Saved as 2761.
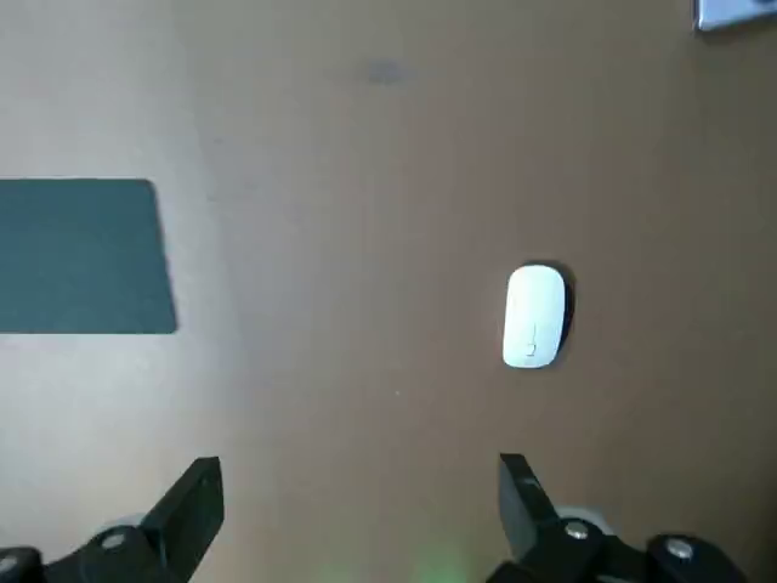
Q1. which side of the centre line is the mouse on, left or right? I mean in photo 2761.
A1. right

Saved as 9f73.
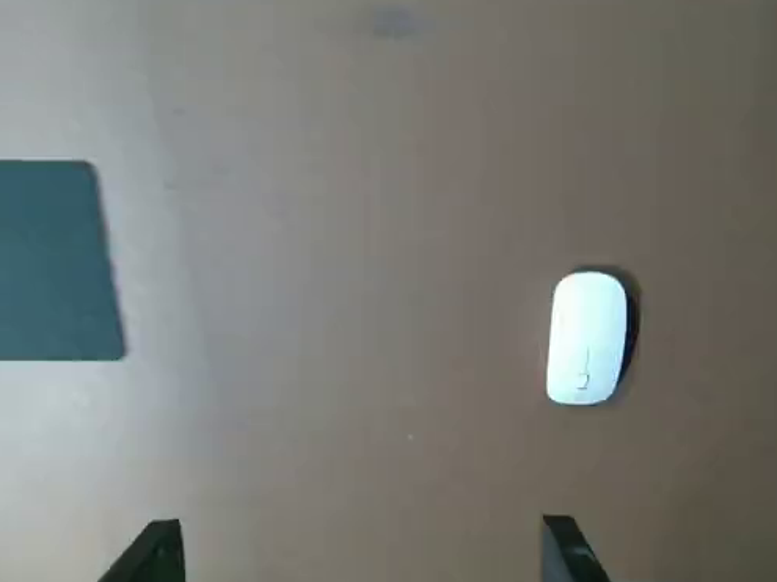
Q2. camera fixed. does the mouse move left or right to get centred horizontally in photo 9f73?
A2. left

